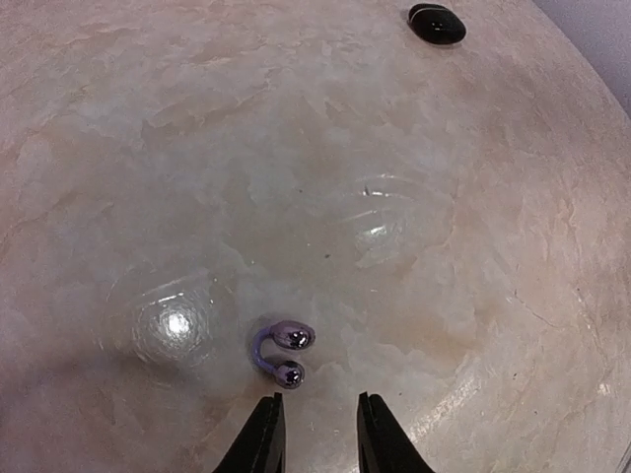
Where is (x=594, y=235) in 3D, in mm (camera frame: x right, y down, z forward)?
(242, -2, 237)

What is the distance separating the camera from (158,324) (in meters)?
0.139

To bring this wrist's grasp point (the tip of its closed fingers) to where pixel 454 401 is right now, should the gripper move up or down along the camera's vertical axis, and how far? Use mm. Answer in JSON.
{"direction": "down", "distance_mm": 35}

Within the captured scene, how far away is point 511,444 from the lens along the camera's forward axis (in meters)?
0.156

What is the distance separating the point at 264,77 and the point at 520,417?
26.1cm

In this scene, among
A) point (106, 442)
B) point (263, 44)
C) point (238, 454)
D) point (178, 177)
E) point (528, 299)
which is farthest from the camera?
point (263, 44)

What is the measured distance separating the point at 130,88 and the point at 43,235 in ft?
0.330

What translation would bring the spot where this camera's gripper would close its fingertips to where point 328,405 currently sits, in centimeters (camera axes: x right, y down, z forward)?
(0.4, 2.5, 5.0)

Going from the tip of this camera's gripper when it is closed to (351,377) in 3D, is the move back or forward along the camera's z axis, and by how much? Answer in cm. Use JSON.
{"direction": "forward", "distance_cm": 5.7}

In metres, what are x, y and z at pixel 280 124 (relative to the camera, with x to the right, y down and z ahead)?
(-0.021, -0.064, 0.191)

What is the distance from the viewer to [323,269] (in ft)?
0.548

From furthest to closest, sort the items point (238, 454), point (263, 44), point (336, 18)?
point (336, 18) → point (263, 44) → point (238, 454)

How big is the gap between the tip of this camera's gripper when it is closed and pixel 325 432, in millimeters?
58

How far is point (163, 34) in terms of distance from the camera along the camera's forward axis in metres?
0.198

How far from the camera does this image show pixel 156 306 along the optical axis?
141mm

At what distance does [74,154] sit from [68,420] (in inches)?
5.33

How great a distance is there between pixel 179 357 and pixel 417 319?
116 mm

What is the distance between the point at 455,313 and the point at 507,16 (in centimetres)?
42.6

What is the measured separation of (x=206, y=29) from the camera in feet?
0.683

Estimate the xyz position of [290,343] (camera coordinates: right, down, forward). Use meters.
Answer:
(-0.012, 0.047, 0.149)

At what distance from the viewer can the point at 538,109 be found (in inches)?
10.95

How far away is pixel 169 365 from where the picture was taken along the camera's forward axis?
0.134m

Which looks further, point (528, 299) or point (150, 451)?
point (528, 299)

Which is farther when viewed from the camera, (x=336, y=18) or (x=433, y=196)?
(x=336, y=18)

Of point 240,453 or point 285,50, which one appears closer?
point 240,453

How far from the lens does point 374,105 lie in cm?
21.5

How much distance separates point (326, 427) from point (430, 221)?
12.4cm
